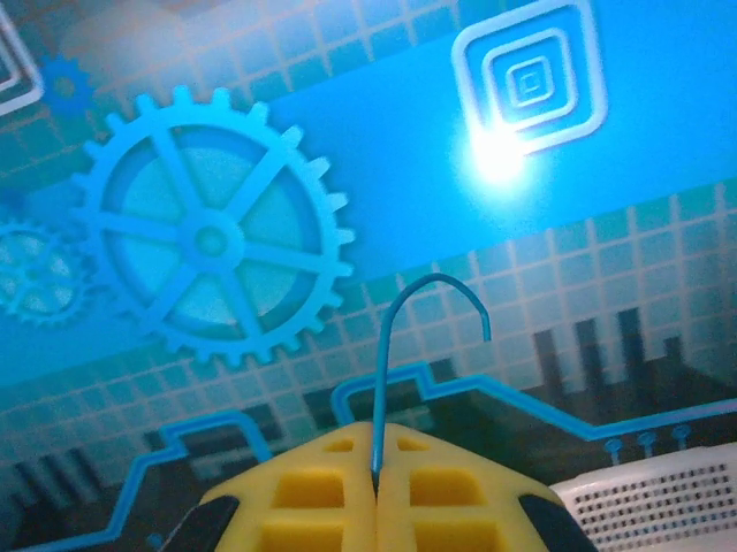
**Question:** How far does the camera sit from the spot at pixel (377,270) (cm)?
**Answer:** Depth: 45.4 centimeters.

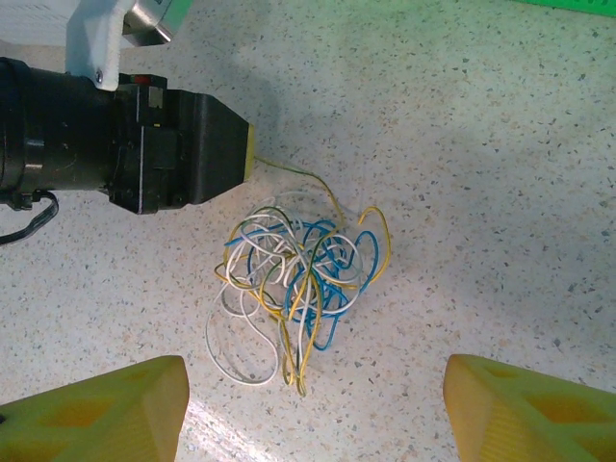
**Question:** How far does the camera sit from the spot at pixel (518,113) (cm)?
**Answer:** Depth: 24.2 centimeters.

